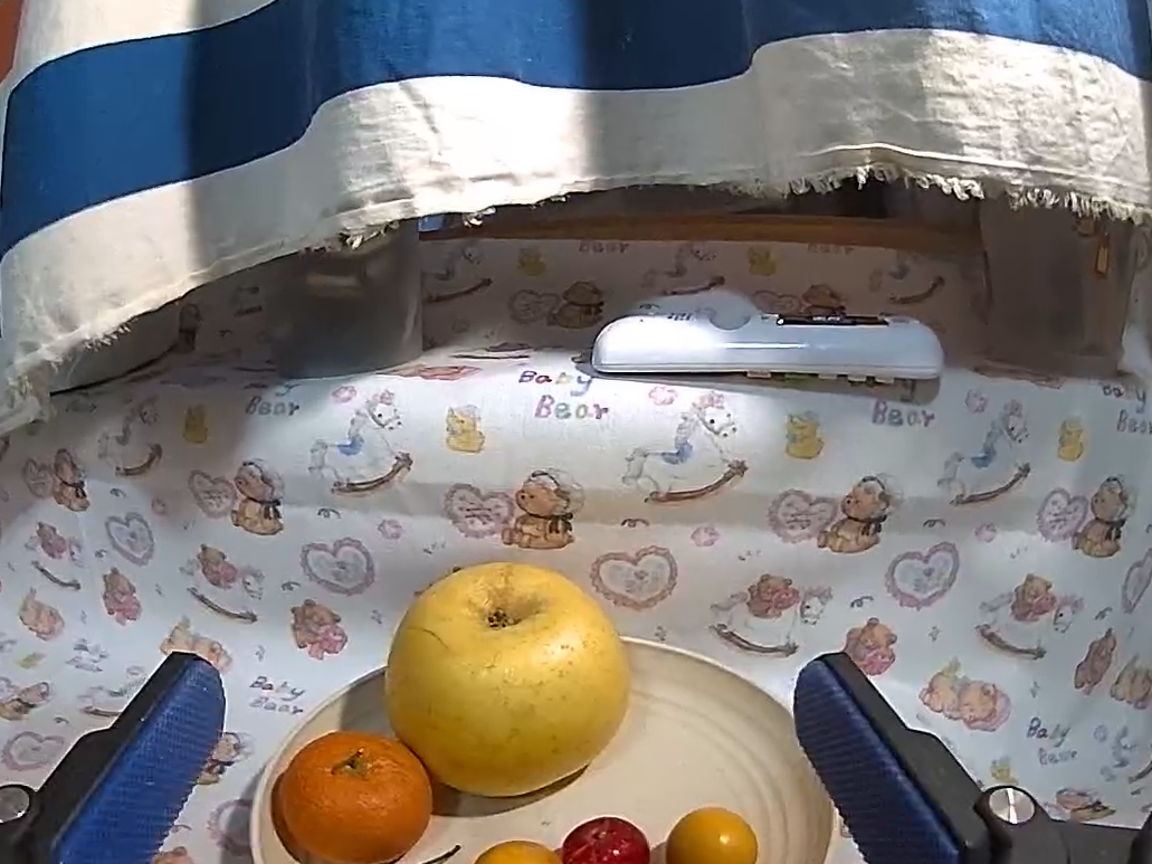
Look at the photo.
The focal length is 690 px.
How wide must the gripper open to fit around the apple at (508, 670)? I'd say 8.1 cm.
How far from the apple at (508, 670) is the striped cloth at (135, 3)? 28.5 cm or so.
What's the camera depth reading for the apple at (508, 670)? 20.7 cm from the camera.
